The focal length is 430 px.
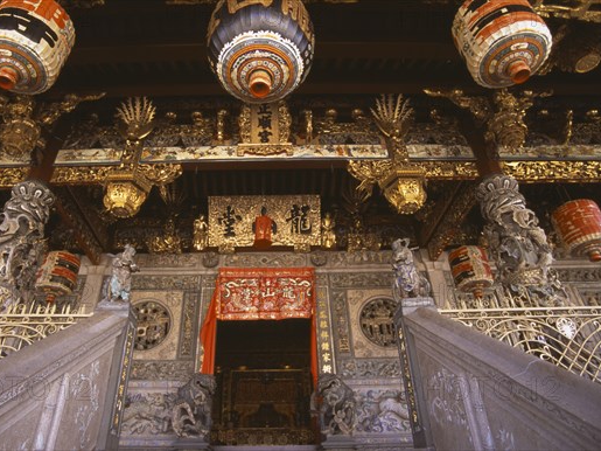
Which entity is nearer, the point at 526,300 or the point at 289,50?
the point at 289,50

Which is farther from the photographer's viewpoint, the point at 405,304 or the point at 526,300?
the point at 526,300

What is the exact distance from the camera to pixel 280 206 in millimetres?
6333

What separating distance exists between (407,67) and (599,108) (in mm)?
2659

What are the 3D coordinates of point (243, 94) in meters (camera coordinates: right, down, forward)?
(-0.45, -1.04, 3.38)

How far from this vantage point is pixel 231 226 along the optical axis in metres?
6.19

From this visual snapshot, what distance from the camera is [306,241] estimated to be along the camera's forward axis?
6178mm

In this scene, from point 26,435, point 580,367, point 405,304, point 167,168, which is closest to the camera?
point 26,435

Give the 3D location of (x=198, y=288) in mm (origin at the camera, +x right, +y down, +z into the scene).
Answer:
(-1580, 971, 6623)

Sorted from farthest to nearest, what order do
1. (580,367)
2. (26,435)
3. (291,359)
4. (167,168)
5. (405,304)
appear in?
(291,359) > (167,168) > (405,304) > (580,367) > (26,435)

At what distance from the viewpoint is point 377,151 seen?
5400 mm

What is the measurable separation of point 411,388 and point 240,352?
6.10 meters

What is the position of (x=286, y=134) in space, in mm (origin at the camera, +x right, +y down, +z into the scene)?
(-177, -1124, 5345)

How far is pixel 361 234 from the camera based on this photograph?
7008 mm

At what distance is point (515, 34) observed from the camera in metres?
3.19

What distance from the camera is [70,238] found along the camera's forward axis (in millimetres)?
6635

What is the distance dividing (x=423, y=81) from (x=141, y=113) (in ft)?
11.4

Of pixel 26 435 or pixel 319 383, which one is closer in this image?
pixel 26 435

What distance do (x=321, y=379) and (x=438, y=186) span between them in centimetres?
313

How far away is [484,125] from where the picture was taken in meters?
5.49

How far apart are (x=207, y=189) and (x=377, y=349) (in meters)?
3.38

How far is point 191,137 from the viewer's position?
547 cm

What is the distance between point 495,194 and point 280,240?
9.21 feet
